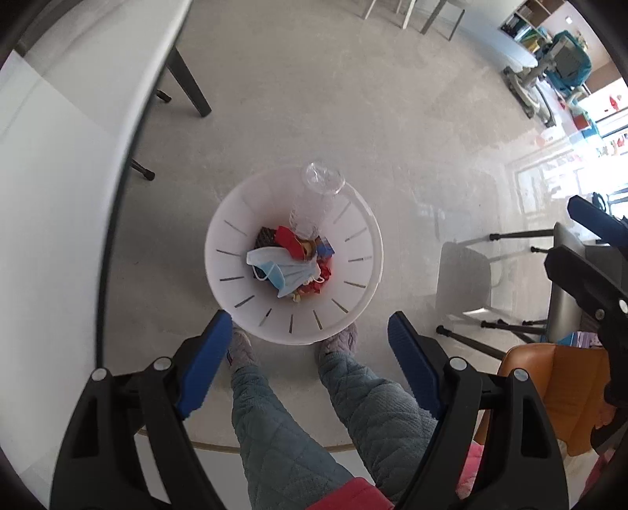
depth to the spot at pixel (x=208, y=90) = 822 mm
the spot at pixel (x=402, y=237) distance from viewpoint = 889 mm
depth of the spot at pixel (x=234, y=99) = 834 mm
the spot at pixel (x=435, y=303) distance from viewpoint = 901 mm
